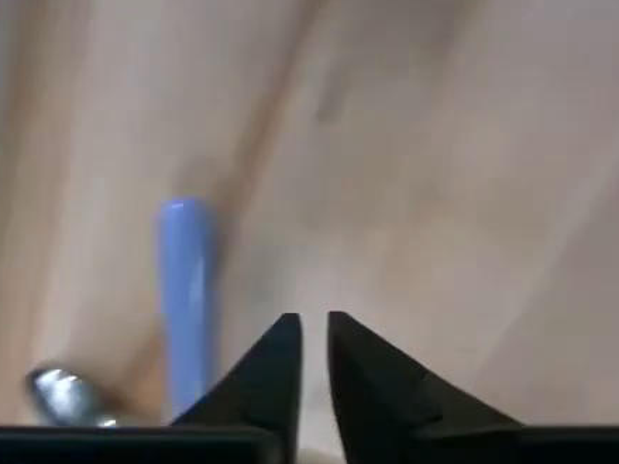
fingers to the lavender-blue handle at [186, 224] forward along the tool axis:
3.1 cm
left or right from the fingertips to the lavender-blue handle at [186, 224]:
Left
